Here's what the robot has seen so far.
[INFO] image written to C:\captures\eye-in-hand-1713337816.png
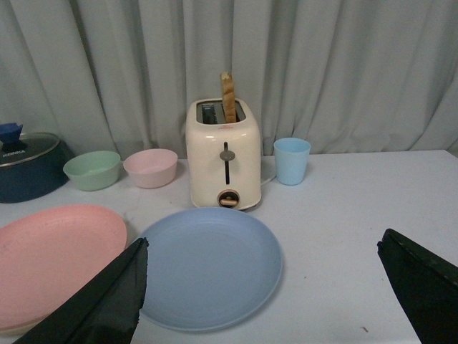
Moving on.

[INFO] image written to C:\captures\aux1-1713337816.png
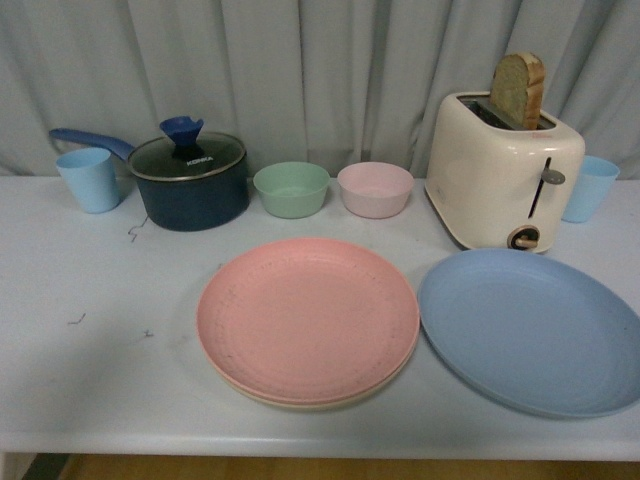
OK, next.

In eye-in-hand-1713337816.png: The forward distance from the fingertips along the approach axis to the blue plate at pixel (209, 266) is 225 millimeters.
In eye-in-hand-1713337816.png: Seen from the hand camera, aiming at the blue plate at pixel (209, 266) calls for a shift down.
